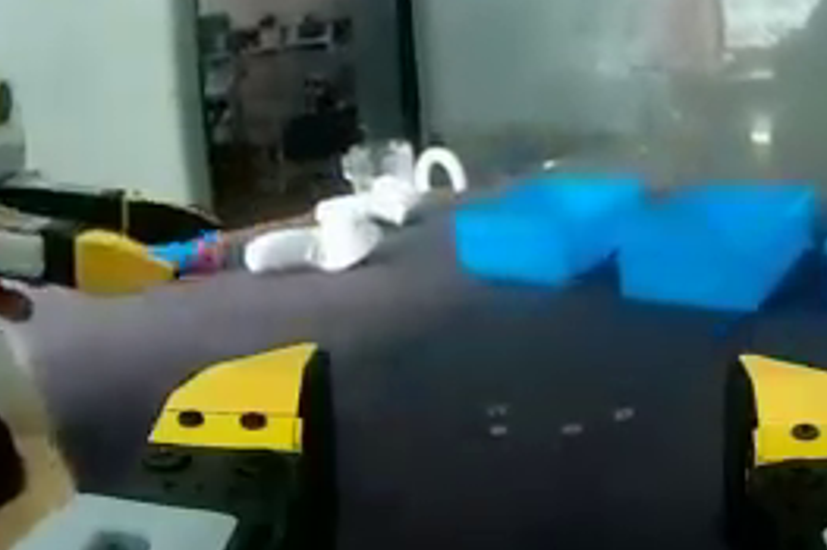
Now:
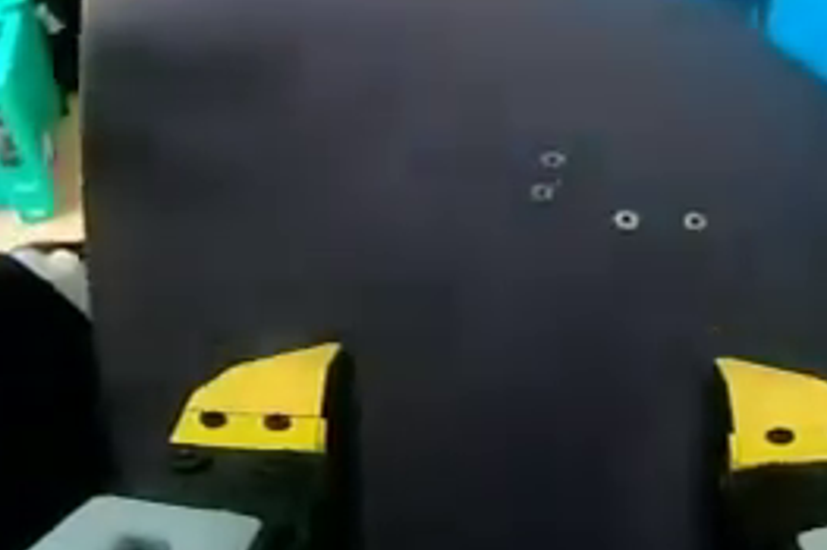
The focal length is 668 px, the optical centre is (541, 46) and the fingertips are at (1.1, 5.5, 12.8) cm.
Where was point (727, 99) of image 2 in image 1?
[613, 338]
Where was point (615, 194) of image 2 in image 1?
[556, 415]
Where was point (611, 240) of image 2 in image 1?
[563, 441]
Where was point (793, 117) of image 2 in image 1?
[669, 333]
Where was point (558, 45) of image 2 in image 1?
[465, 345]
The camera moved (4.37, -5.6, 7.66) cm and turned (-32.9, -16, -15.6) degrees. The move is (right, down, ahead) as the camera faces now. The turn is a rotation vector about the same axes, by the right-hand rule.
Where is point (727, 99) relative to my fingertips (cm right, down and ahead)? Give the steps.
Match in image 1: (613, 338)
Lens distortion: too large to triangulate
Estimated depth ≈ 33.5 cm
Right of the camera ≈ 9.6 cm
Down from the camera ≈ 2.7 cm
From the fingertips = (right, down, depth) - fingertips = (9.6, 2.7, 33.5) - (1.1, 5.5, 12.8) = (8.5, -2.8, 20.7) cm
Would the fingertips close on that exact spot? no
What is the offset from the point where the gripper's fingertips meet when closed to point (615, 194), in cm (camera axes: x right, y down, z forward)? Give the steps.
Match in image 1: (556, 415)
Lens distortion: too large to triangulate
Estimated depth ≈ 27.0 cm
Right of the camera ≈ 3.1 cm
Down from the camera ≈ 6.1 cm
From the fingertips = (right, down, depth) - fingertips = (3.1, 6.1, 27.0) - (1.1, 5.5, 12.8) = (2.0, 0.6, 14.2) cm
Would the fingertips close on that exact spot? no
